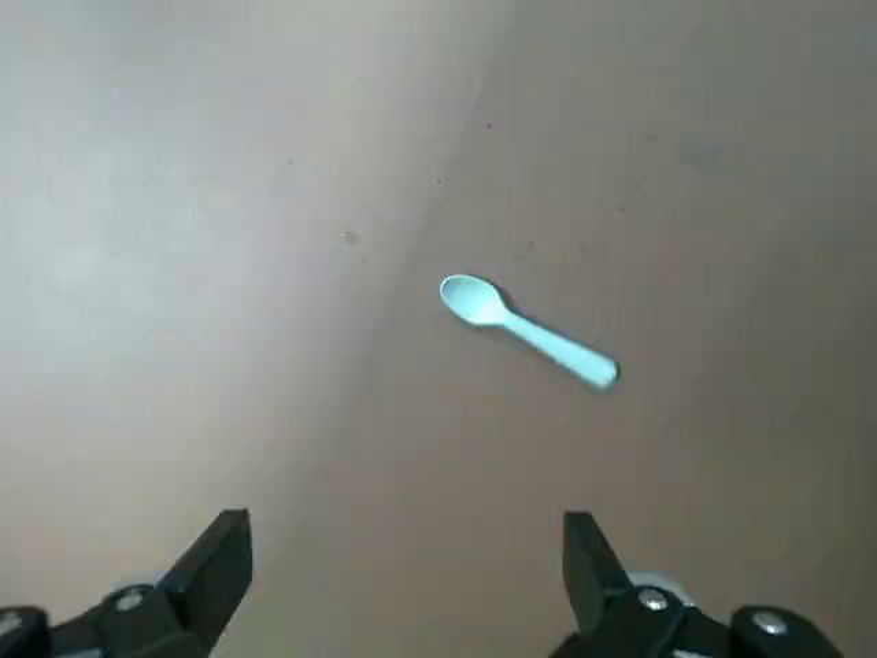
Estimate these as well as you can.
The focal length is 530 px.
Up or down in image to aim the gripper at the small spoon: up
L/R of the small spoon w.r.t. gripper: right
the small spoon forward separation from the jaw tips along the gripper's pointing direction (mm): 256
